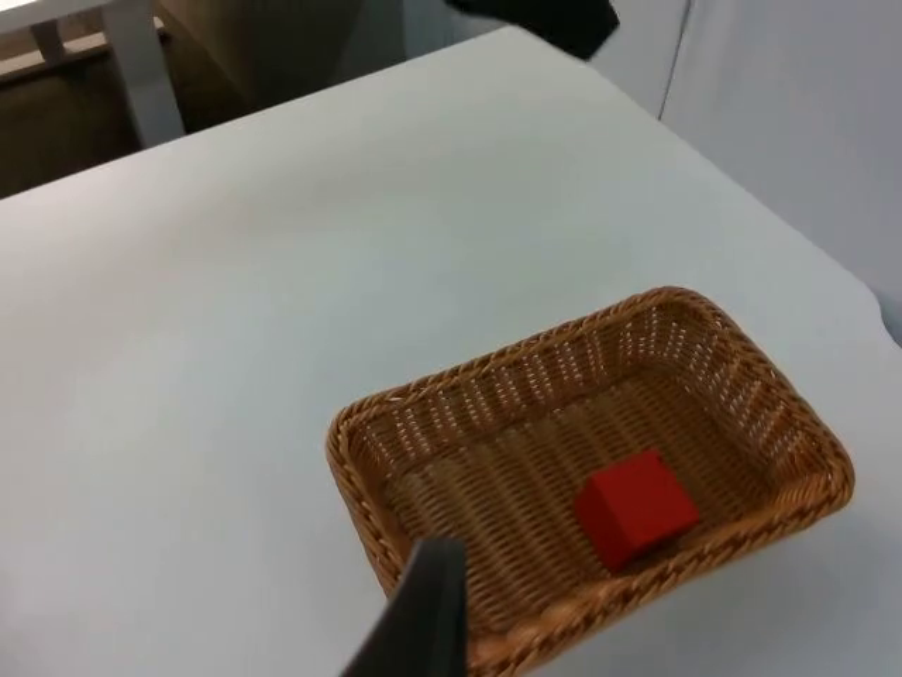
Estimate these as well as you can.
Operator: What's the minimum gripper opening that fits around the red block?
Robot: Around 65 millimetres
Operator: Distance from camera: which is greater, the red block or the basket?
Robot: The basket
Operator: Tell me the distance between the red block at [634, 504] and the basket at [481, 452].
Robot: Around 121 millimetres
